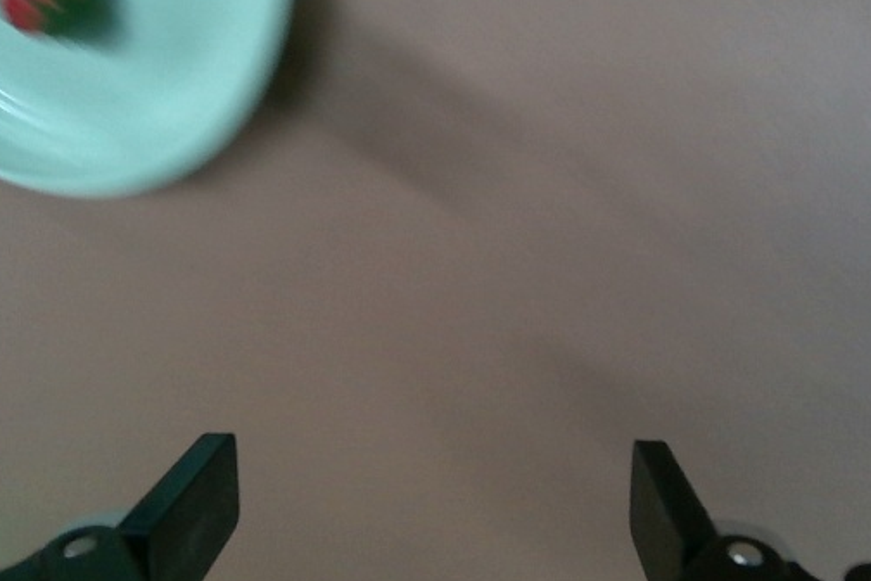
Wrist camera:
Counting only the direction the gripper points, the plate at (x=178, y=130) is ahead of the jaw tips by four inches.
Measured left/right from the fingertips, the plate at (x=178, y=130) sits four inches to the left.
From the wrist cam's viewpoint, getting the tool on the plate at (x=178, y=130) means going up.
